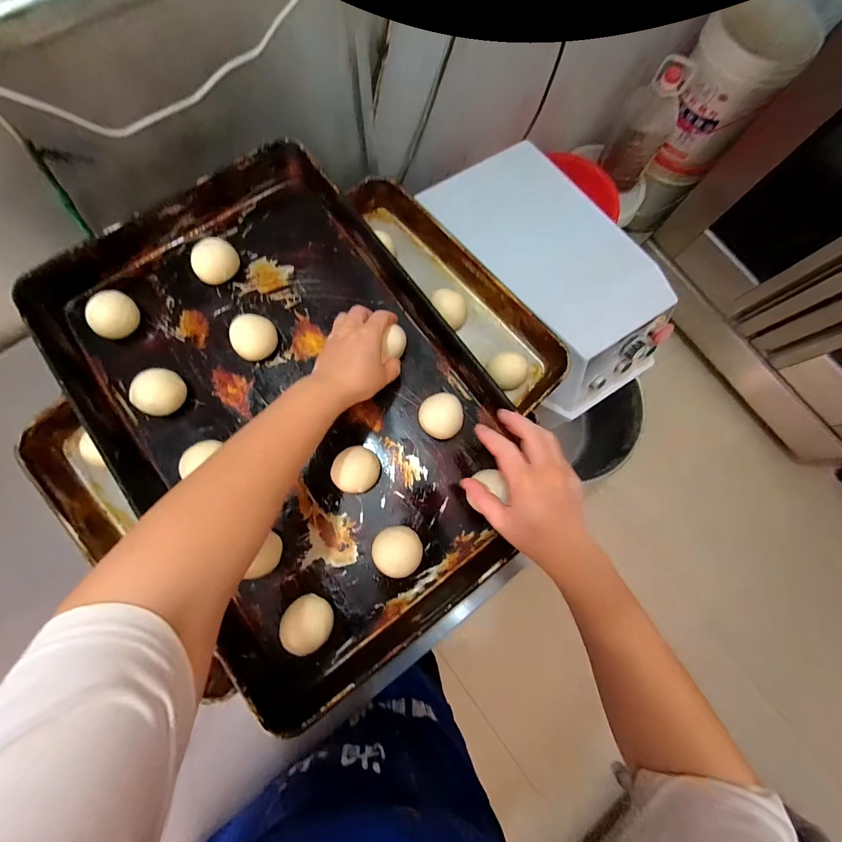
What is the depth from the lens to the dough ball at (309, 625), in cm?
39.4
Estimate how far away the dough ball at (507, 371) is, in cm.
51.3
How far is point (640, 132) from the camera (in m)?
1.069
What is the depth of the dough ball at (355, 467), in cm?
43.2
